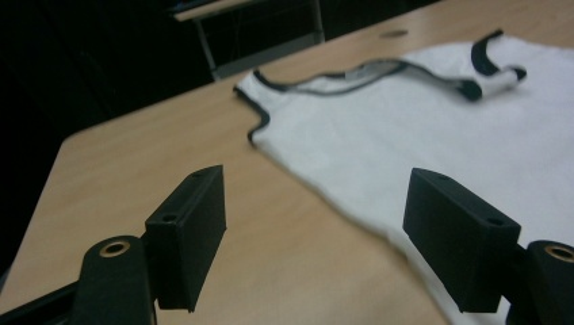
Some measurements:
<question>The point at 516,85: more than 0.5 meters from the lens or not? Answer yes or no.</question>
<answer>no</answer>
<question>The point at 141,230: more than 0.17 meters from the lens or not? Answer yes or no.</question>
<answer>yes</answer>
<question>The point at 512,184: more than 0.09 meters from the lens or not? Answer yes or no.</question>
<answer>yes</answer>
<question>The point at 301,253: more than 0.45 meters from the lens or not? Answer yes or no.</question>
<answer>no</answer>
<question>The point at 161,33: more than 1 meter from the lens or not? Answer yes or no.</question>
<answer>yes</answer>
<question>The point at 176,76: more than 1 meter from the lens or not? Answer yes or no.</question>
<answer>yes</answer>
